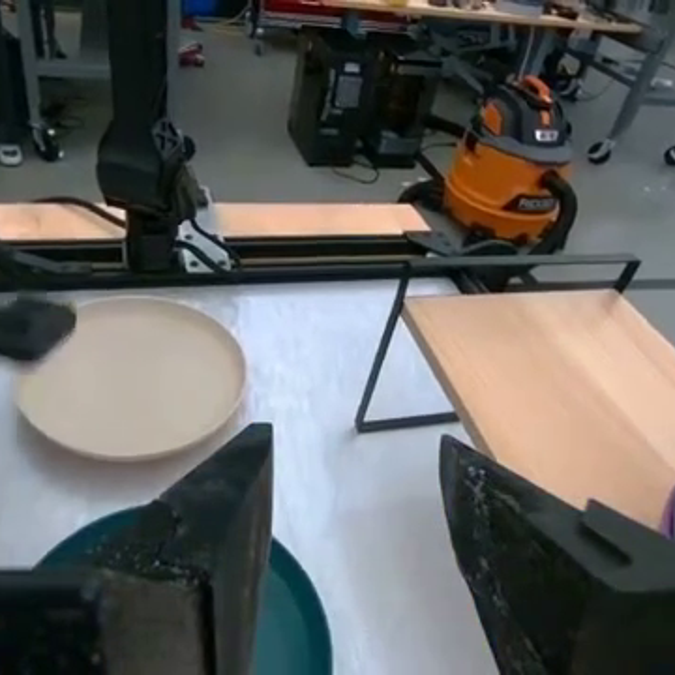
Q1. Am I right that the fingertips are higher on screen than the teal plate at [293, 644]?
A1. yes

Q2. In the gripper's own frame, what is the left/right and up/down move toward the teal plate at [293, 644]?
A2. 9 mm to the left; 255 mm down

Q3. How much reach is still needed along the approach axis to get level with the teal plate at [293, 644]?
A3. 191 mm

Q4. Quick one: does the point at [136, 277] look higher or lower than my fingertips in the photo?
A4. higher

